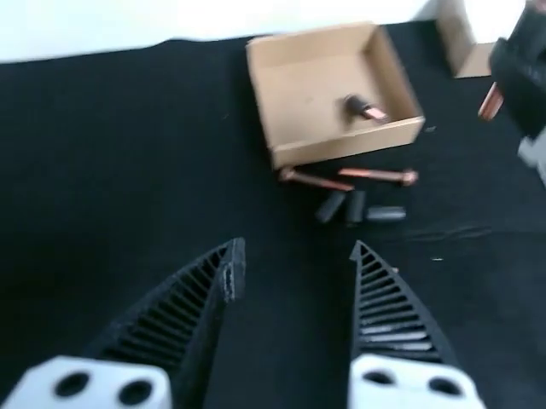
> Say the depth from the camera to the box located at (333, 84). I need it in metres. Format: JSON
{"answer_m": 0.452}
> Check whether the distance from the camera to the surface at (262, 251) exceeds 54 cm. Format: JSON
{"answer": false}
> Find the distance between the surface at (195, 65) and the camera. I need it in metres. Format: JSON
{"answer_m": 0.475}
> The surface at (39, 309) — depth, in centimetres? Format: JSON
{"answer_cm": 35.3}
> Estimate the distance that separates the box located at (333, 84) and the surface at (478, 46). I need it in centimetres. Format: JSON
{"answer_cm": 15.5}
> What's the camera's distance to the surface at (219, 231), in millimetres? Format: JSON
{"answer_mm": 383}
